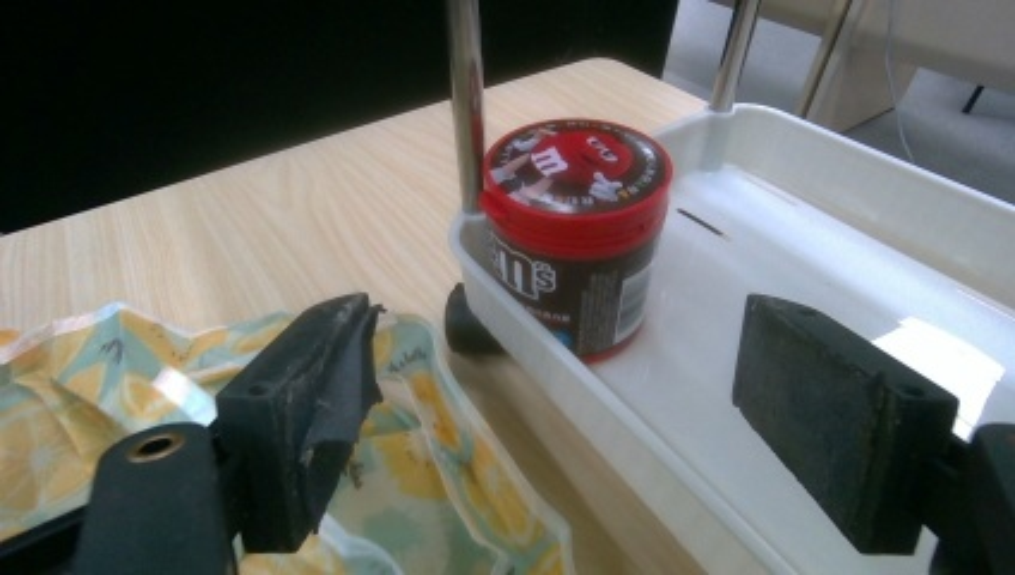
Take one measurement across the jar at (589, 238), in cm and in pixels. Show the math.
Physical size ≈ 5.8 cm
Edge pixels: (485, 215), (653, 253)
Apparent size = sqrt((653 - 485)^2 + (253 - 215)^2) = 172 px
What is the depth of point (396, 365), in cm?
21.6
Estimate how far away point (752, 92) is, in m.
1.769
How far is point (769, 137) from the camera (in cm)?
28.8
